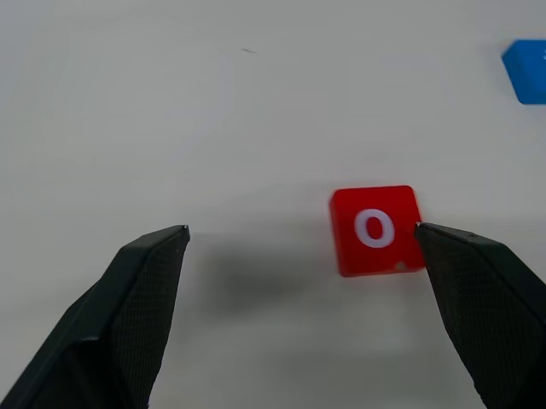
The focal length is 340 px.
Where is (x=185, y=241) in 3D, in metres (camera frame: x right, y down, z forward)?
(-0.025, 0.011, 0.100)

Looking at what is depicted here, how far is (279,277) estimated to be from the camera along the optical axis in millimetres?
121

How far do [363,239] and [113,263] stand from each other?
0.271 ft

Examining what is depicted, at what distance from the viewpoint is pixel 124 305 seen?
0.202ft

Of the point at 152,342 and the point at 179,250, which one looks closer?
the point at 152,342

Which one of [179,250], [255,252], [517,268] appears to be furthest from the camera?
[255,252]

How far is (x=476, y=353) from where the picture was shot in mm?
73

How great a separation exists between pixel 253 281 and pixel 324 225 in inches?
1.36

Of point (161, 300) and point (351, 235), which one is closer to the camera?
point (161, 300)

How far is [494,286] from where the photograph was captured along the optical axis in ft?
0.22

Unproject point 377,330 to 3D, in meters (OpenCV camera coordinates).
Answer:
(0.037, 0.043, 0.114)

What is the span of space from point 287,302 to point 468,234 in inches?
2.40

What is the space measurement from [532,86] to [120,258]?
0.18 m

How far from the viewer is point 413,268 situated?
11.3 cm

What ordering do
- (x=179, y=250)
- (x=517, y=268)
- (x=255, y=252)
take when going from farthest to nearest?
(x=255, y=252) → (x=179, y=250) → (x=517, y=268)

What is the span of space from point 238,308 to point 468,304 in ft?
0.22

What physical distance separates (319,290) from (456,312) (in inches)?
1.86

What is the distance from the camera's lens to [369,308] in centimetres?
11.8

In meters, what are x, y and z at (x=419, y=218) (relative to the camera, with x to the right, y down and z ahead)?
(0.054, 0.005, 0.121)

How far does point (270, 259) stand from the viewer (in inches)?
4.83

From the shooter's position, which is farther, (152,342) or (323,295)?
(323,295)

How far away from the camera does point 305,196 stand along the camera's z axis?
13.3cm

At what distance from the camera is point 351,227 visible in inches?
4.78
